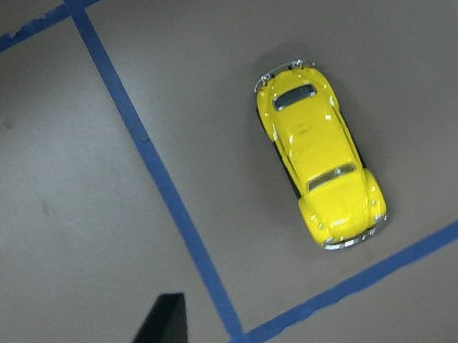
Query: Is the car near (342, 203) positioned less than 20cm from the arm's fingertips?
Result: yes
